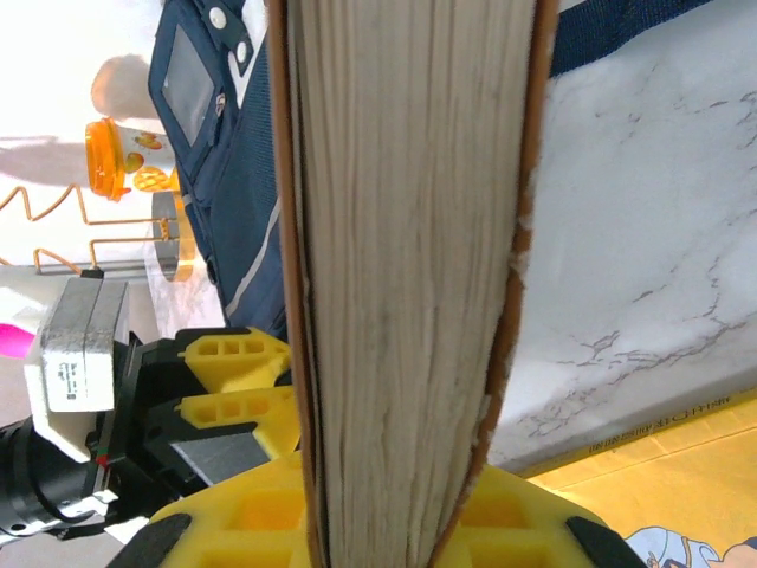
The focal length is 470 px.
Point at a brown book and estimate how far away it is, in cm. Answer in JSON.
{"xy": [408, 101], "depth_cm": 5.4}
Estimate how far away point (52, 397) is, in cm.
17.6
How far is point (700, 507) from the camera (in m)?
0.160
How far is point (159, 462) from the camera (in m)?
0.210
